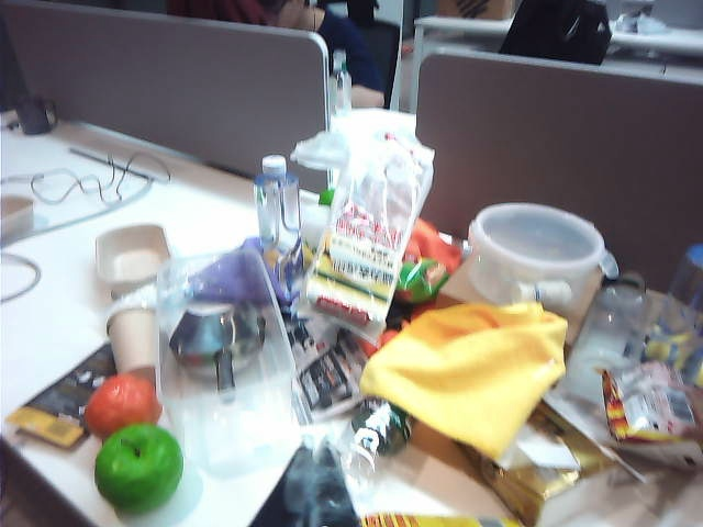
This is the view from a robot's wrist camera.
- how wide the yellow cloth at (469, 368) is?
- Close to 0.170 m.
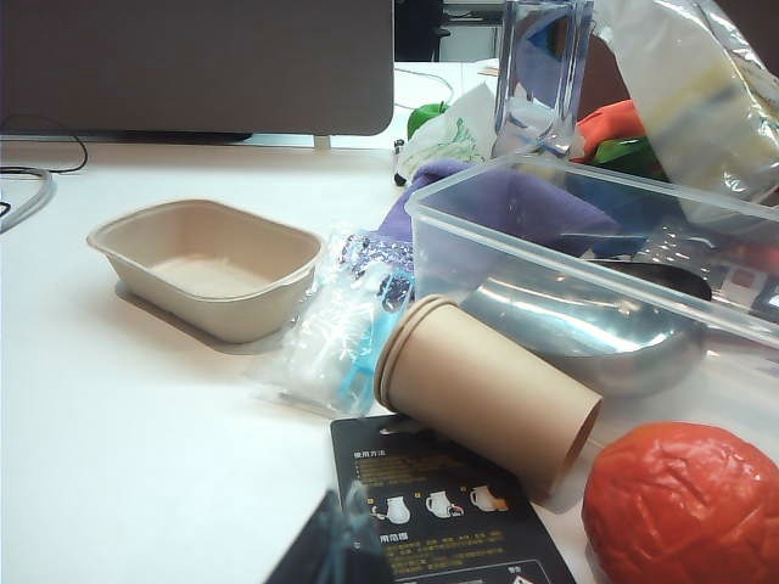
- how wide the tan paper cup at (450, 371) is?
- Close to 0.058 m.
